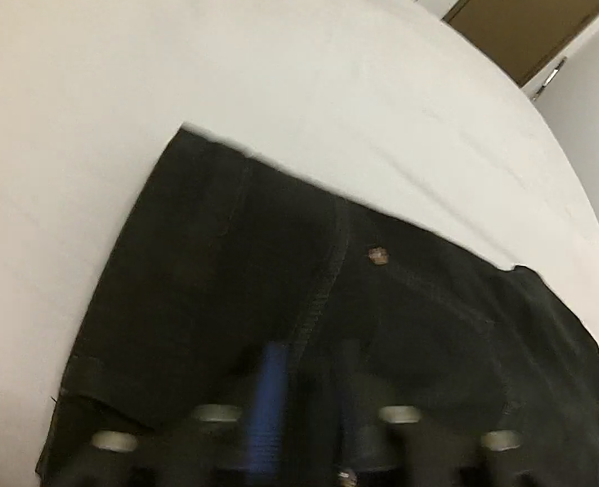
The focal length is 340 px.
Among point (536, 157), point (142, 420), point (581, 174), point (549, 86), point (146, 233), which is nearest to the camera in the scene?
point (142, 420)

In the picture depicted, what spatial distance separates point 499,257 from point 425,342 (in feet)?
0.614

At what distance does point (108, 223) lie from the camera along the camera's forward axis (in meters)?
0.175

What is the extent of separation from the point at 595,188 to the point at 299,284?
2161 millimetres

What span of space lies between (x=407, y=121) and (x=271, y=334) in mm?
327

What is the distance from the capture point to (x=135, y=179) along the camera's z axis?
197 millimetres

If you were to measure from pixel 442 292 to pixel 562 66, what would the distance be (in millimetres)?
3413

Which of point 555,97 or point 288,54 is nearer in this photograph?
point 288,54

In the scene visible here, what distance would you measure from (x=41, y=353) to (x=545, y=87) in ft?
11.455

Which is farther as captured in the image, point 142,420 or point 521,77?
point 521,77

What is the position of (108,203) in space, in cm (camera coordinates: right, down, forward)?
(-11.4, -2.5, 18.2)

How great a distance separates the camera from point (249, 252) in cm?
18.4

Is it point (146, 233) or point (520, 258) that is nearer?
point (146, 233)

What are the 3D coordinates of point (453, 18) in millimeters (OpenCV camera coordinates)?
(1193, -1784, 2081)

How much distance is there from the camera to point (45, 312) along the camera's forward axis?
0.447 ft

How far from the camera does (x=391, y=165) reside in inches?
12.38

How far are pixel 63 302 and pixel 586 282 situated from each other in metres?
0.704

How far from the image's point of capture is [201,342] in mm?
145

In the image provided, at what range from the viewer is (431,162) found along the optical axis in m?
0.358

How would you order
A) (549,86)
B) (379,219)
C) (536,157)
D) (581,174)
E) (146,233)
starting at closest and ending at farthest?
(146,233), (379,219), (536,157), (581,174), (549,86)

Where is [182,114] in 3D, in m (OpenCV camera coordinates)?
(-0.089, -0.099, 0.240)

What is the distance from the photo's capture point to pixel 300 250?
195 mm

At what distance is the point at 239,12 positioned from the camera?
0.371 m
